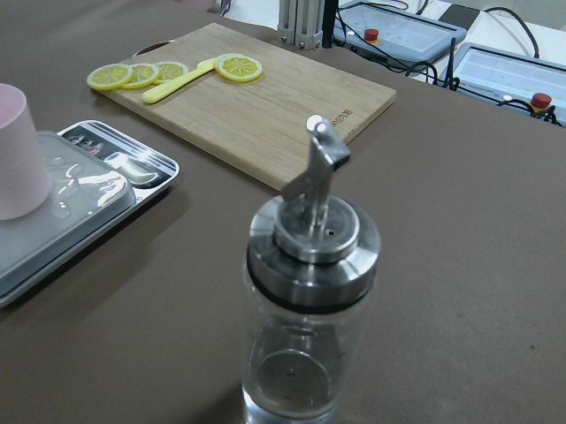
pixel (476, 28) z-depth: 38.4 inches.
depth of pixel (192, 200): 15.7 inches.
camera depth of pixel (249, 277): 6.3 inches.
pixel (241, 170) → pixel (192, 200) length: 2.5 inches.
